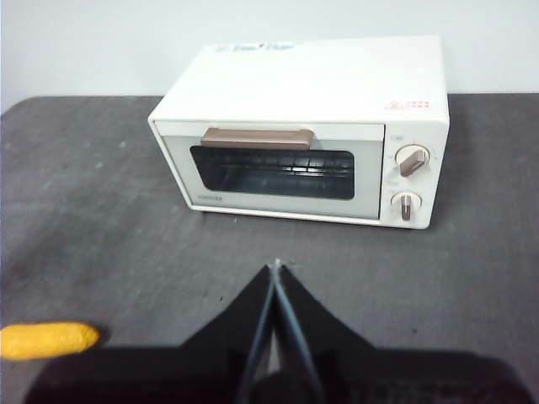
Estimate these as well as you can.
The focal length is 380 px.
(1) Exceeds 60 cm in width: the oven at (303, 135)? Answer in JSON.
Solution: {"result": false}
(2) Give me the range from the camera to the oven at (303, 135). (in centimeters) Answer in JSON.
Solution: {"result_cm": 43.1}
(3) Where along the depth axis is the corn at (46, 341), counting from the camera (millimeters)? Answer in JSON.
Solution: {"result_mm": 465}
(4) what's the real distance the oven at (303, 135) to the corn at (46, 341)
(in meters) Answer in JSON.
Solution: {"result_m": 0.398}
